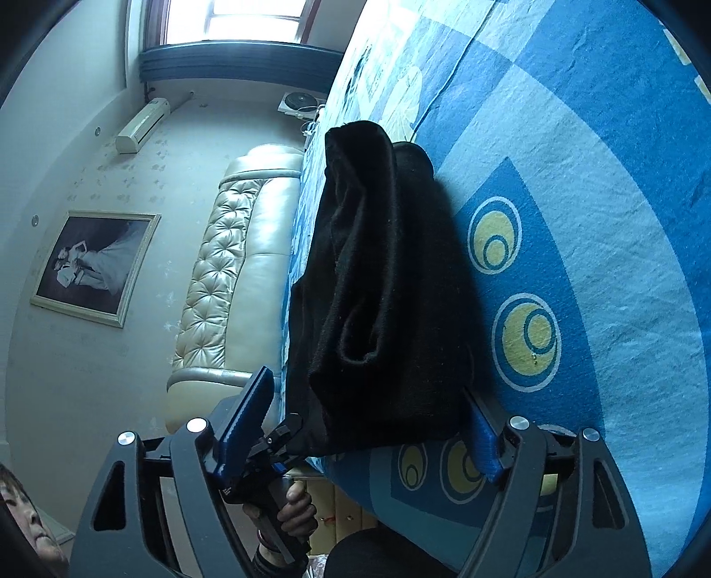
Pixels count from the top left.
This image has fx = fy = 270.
Prompt: Report the depth value at the point at 188,224. Give it in mm. Roughly is fine.
Response: 1575

Prompt: Check whether the point at 517,157 lies at a greater depth than the point at 239,138. (yes/no)
Response: no

Prompt: I'd like the distance from the camera to the point at 576,336. Give it in mm. Roughly is fine.
Response: 67

Prompt: Quick one: depth of the point at 349,274 (mm)? Roughly is fine.
Response: 101

Prompt: Give me the depth of the point at 366,86. Give it in mm. Roughly is fine.
Response: 398

Prompt: The point at 426,455 — depth (mm)? Roughly is fine.
Response: 133

